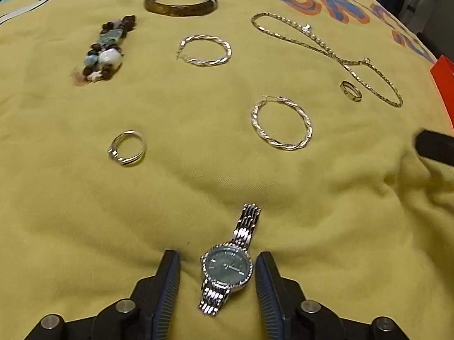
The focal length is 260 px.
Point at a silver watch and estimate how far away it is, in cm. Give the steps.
Pixel: (227, 269)
Edges: (214, 246), (251, 277)
Size in the image = √((251 - 214)² + (277 - 246)²) = 48 px
Physical size ≈ 2.1 cm
Distance from the camera = focal length × physical size / size in the image = 260 × 2.1 / 48 = 11.4 cm
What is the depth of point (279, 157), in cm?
13.7
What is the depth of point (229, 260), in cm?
10.8
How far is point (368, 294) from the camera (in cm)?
10.7
